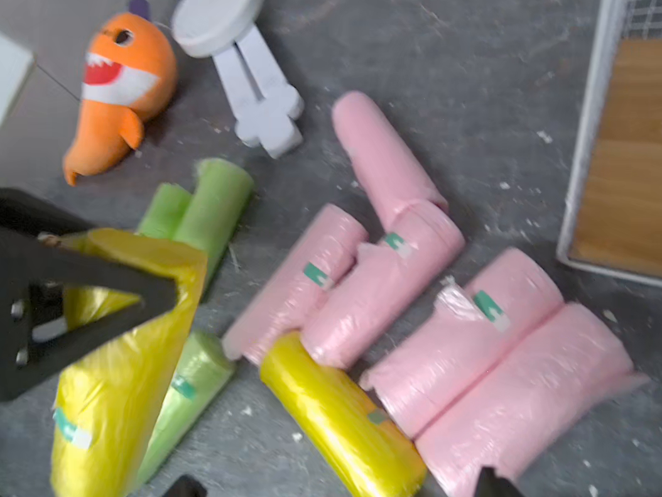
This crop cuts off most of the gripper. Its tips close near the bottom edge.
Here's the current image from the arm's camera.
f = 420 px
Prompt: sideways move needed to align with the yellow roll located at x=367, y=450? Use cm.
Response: right by 1.1 cm

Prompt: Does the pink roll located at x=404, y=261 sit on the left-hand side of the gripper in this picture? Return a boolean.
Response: false

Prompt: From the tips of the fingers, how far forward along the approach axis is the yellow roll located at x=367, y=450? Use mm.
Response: 125 mm

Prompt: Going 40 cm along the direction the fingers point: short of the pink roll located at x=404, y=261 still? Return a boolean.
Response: false

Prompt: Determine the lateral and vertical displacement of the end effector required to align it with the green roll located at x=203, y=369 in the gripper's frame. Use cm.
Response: left by 11.8 cm / down by 14.3 cm

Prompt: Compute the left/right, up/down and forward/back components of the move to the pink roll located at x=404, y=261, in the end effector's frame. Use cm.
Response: right by 4.0 cm / down by 5.4 cm / forward by 21.0 cm

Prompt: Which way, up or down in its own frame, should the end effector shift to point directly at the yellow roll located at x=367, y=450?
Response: down

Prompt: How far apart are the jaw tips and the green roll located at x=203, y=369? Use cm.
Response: 27.6 cm

